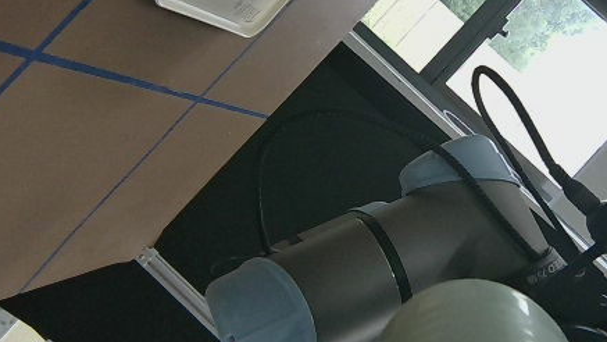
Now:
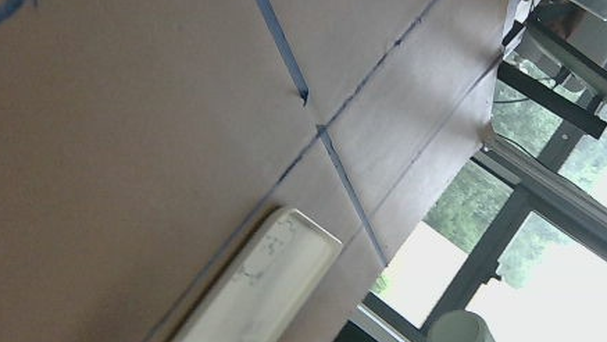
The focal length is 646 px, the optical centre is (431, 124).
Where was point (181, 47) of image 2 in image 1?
out of view
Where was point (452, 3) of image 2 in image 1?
out of view
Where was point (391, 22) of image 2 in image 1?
out of view
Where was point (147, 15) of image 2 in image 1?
out of view
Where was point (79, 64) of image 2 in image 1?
out of view
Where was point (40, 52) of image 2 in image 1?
out of view
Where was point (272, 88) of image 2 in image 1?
out of view
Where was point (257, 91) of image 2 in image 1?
out of view
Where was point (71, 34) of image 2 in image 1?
out of view
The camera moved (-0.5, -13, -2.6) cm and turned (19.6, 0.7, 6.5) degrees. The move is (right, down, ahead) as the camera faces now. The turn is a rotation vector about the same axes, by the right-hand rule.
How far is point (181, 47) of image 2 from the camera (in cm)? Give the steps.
Same point in image 1: out of view, so can't triangulate
Estimated depth ≈ 42.9 cm
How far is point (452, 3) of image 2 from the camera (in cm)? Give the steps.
Same point in image 1: out of view, so can't triangulate
Estimated depth ≈ 83.0 cm
